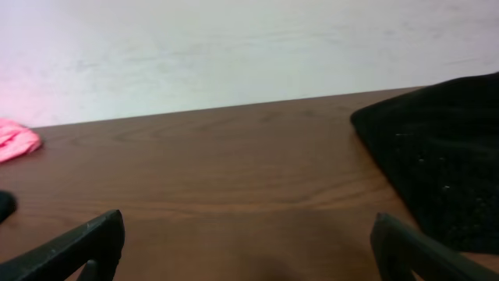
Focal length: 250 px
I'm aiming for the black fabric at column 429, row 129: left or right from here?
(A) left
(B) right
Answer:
B
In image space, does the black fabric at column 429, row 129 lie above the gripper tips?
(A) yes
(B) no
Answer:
A
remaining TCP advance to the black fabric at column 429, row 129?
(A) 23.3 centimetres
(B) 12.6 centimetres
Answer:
A
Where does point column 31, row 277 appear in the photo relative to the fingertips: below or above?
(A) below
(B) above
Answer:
A
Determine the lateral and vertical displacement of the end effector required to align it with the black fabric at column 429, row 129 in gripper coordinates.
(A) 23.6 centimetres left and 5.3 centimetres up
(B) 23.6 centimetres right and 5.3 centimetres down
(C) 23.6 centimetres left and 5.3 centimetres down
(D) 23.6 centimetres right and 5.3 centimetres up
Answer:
B
